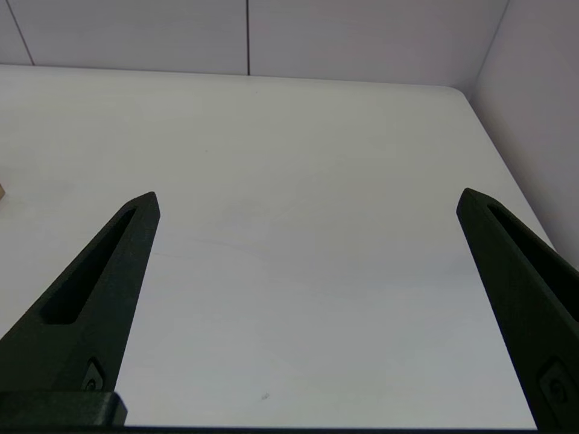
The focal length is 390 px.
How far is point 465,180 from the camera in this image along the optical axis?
0.51 meters

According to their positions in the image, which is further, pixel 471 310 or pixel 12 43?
pixel 12 43

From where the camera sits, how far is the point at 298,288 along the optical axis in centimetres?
37.2

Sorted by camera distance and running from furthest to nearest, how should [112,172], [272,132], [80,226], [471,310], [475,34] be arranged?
1. [475,34]
2. [272,132]
3. [112,172]
4. [80,226]
5. [471,310]

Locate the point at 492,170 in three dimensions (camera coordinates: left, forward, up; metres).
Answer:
(-0.270, 0.531, 0.062)

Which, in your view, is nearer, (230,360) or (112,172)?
(230,360)

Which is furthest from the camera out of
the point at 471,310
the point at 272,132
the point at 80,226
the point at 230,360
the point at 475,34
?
the point at 475,34

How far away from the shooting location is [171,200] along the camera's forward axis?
17.88 inches

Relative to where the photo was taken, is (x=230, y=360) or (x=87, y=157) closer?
(x=230, y=360)

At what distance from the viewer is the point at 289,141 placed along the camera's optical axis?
0.56 metres

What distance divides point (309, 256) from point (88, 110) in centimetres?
44.8

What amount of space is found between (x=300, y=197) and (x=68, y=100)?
442 mm

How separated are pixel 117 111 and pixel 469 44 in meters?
0.59

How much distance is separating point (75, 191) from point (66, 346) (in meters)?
0.45

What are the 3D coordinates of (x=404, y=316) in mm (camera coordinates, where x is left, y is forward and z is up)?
(-104, 356, -90)

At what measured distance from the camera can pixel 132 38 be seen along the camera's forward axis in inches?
26.18

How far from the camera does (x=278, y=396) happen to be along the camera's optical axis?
296 mm

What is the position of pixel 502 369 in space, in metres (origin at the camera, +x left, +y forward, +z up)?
(-0.173, 0.324, -0.124)

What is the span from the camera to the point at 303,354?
12.72 inches

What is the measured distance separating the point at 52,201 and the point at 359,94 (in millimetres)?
503

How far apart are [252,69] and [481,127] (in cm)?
39.5

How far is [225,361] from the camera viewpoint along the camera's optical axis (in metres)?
0.31

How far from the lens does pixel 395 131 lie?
23.39 inches
